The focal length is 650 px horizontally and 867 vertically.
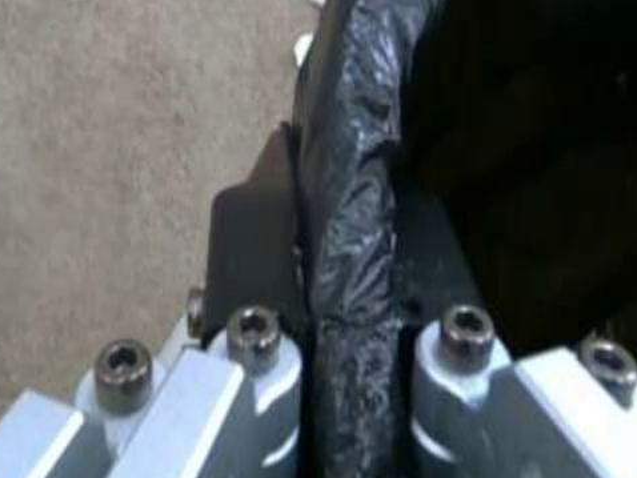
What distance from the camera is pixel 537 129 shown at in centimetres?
19.0

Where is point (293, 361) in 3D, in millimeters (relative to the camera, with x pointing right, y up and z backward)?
(-4, -12, -90)

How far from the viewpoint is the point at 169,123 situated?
0.476 metres

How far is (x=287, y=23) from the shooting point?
22.35 inches

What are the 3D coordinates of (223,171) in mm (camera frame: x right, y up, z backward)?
(-72, 38, -481)

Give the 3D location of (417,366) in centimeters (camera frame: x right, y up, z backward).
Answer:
(1.3, -1.3, -9.0)

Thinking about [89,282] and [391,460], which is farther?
[89,282]

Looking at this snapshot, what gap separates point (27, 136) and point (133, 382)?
1.256ft

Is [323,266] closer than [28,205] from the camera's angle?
Yes

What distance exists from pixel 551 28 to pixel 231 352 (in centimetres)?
11.6

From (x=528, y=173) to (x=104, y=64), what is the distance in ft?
1.172

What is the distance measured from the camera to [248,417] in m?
0.084

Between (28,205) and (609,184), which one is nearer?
(609,184)

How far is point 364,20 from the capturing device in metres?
0.103

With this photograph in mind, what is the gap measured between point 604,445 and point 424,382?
0.93 inches

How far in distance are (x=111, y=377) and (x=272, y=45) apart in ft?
1.596

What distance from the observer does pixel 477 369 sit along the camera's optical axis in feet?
0.292

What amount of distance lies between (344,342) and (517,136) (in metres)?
0.116

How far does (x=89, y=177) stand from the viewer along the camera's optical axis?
1.410ft

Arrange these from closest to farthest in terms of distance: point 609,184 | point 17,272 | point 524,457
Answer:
point 524,457 → point 609,184 → point 17,272

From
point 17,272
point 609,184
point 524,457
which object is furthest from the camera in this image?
point 17,272

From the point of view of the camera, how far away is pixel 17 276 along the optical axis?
38.4cm

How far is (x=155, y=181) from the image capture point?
1.481 feet
